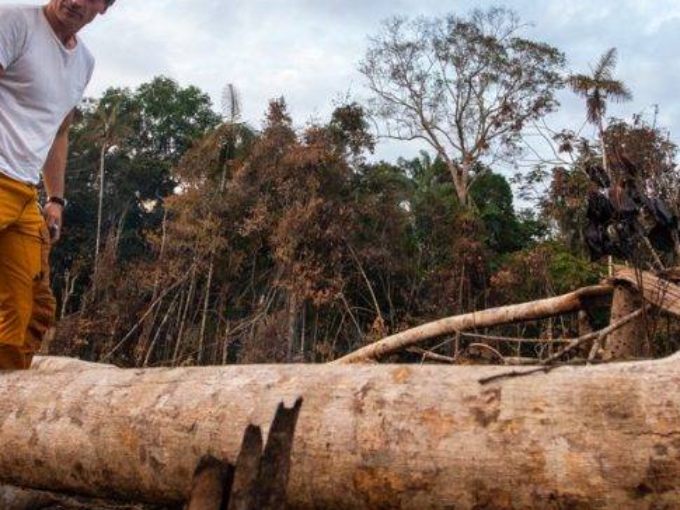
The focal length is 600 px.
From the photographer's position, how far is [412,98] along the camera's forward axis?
19.8 meters

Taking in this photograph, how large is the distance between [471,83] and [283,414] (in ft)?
64.1

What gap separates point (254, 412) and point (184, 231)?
13.7 meters

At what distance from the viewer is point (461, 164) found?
18.9 meters

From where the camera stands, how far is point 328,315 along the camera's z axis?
14.9 meters

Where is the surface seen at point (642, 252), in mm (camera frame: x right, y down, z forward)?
(1608, -14, 2996)

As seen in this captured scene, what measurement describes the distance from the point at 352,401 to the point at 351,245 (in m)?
12.1

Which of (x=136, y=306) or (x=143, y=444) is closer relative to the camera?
(x=143, y=444)

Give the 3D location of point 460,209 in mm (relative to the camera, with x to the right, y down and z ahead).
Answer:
(3375, -1296, 16014)

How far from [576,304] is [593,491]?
2305 mm

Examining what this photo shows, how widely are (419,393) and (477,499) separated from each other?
0.28 meters

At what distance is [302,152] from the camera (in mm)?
14715

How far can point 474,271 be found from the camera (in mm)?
13453

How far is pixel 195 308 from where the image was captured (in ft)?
52.0

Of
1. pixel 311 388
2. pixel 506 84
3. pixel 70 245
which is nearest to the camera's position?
pixel 311 388

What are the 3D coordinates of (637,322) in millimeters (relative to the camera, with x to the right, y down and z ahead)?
(1603, 357, 3090)

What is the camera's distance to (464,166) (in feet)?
61.1

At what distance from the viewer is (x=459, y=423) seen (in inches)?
57.0

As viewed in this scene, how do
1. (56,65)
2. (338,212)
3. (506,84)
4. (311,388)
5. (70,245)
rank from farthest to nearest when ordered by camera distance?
(70,245)
(506,84)
(338,212)
(56,65)
(311,388)

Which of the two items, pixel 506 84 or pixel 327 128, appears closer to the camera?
pixel 327 128

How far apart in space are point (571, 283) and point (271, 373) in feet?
42.0

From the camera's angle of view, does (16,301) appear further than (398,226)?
No

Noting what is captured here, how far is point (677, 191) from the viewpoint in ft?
40.5
